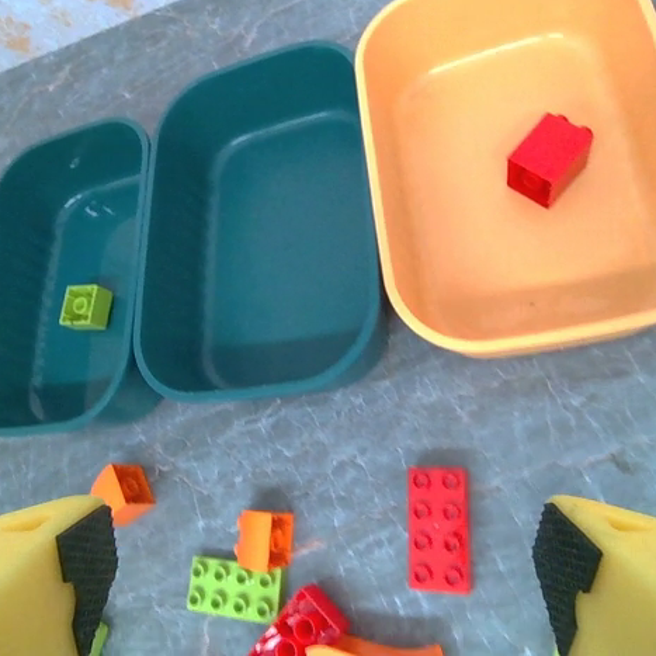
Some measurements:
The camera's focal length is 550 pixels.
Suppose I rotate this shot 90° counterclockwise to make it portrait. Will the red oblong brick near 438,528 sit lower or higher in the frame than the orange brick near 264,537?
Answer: Higher.
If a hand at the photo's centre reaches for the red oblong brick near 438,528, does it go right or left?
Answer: Right.
